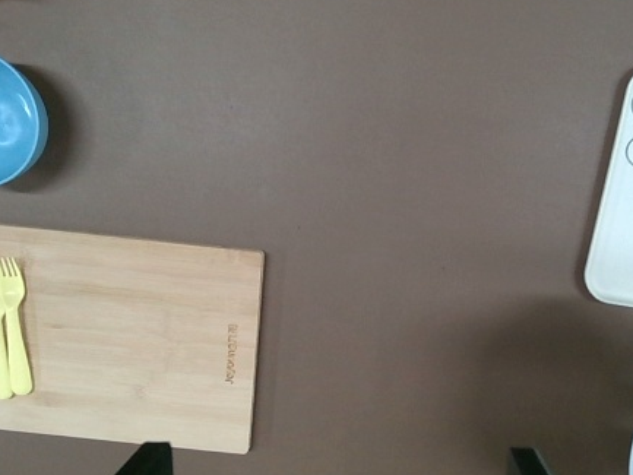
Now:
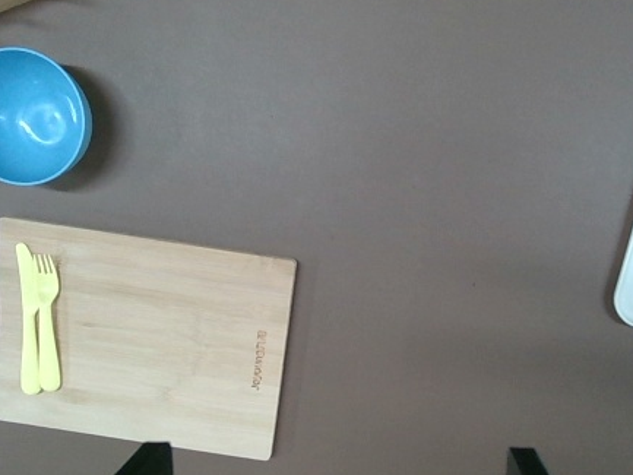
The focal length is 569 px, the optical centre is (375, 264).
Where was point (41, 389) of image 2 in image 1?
[13, 393]
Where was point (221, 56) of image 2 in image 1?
[176, 48]
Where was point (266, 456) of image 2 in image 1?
[244, 450]
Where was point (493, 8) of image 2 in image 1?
out of view
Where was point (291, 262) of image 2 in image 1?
[259, 253]
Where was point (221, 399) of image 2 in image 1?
[195, 395]
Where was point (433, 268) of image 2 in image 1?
[402, 253]
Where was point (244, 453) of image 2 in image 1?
[222, 448]
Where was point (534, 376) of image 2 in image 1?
[508, 357]
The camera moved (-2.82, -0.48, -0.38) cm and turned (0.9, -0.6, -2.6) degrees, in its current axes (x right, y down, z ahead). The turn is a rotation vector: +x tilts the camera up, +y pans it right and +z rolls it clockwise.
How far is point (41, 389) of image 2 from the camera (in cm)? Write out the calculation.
In image 1: (13, 393)
Lens distortion: small
Without the rotation = (13, 393) rotated by (-0.9, 0.6, 2.6) degrees = (14, 385)
Shift in x = 14 - 41 = -27 px
Pixels from centre = 14 - 375 = -361 px
Depth = (focal length * move right - pixels from centre * move ahead) / shift = (569 * (-2.82) - (-361) * (-0.38)) / (-27) = (-1604.58 - 137.18) / (-27) = -1741.76 / (-27) = 64.5 cm
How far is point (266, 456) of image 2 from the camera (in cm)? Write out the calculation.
In image 1: (244, 450)
Lens distortion: small
Without the rotation = (244, 450) rotated by (-0.9, 0.6, 2.6) degrees = (241, 453)
Shift in x = 241 - 266 = -25 px
Pixels from centre = 241 - 375 = -134 px
Depth = (focal length * move right - pixels from centre * move ahead) / shift = (569 * (-2.82) - (-134) * (-0.38)) / (-25) = (-1604.58 - 50.92) / (-25) = -1655.5 / (-25) = 66.2 cm
